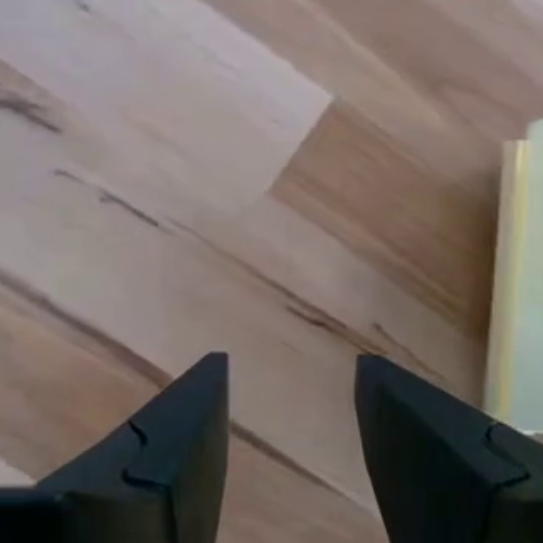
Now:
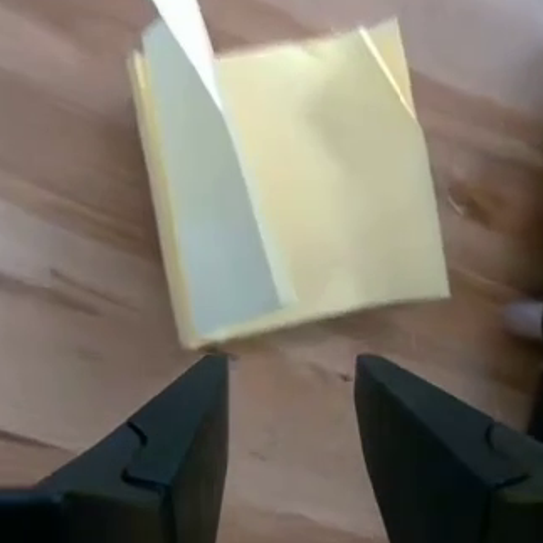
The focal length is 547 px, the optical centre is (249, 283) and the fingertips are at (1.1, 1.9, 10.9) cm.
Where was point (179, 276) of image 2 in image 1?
[505, 363]
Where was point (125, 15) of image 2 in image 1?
[498, 95]
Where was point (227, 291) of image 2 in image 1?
out of view
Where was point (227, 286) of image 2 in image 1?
out of view
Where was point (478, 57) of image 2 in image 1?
out of view
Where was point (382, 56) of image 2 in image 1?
out of view
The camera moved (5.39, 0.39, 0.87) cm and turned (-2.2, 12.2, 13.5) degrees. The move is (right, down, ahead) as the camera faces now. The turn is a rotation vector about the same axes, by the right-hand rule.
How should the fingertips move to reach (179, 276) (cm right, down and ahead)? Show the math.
Same point in image 1: (505, 363)
Lens distortion: small
With the camera's turn undone = (505, 363) rotated by (2.2, -12.2, -13.5) degrees = (383, 293)
Disparity in x = 383 - 179 = 204 px
Pixels from centre = 383 - 249 = 134 px
Depth = (focal length * move right - pixels from centre * move ahead) / disparity = (547 * 5.39 - 134 * 0.87) / 204 = (2948.33 - 116.58) / 204 = 2831.75 / 204 = 13.9 cm
Right of the camera = (x - centre x) * depth / focal length = (179 - 249) * 13.9 / 547 = -1.8 cm
Down from the camera = (y - centre y) * depth / focal length = (276 - 283) * 13.9 / 547 = -0.2 cm
Offset = (right, down, depth) - fingertips = (-1.8, -0.2, 13.9) - (1.1, 1.9, 10.9) = (-2.9, -2.1, 3.0) cm
Would the fingertips close on that exact spot? no
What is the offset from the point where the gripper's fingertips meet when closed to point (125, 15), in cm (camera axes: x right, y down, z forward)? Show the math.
Same point in image 1: (498, 95)
Lens distortion: small
With the camera's turn undone = (498, 95) rotated by (2.2, -12.2, -13.5) degrees = (322, 46)
Disparity in x = 322 - 125 = 197 px
Pixels from centre = 322 - 249 = 73 px
Depth = (focal length * move right - pixels from centre * move ahead) / disparity = (547 * 5.39 - 73 * 0.87) / 197 = (2948.33 - 63.51) / 197 = 2884.82 / 197 = 14.6 cm
Right of the camera = (x - centre x) * depth / focal length = (125 - 249) * 14.6 / 547 = -3.3 cm
Down from the camera = (y - centre y) * depth / focal length = (15 - 283) * 14.6 / 547 = -7.2 cm
Offset = (right, down, depth) - fingertips = (-3.3, -7.2, 14.6) - (1.1, 1.9, 10.9) = (-4.4, -9.1, 3.7) cm
Would the fingertips close on that exact spot? no
